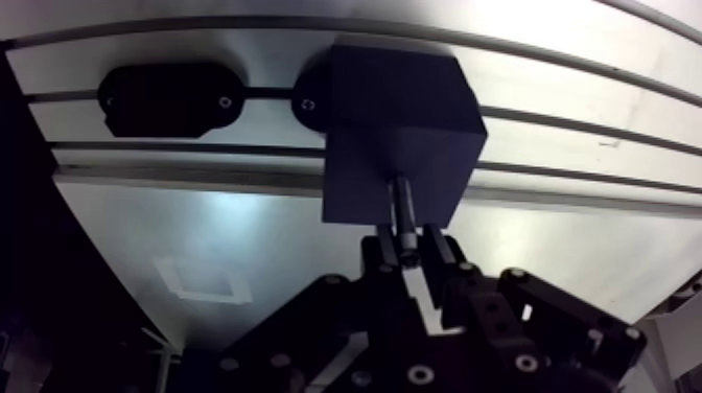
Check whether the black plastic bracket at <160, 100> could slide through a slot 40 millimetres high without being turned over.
yes
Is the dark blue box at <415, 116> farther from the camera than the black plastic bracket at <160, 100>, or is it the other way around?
the black plastic bracket
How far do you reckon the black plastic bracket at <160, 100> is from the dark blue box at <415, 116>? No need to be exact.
154 millimetres
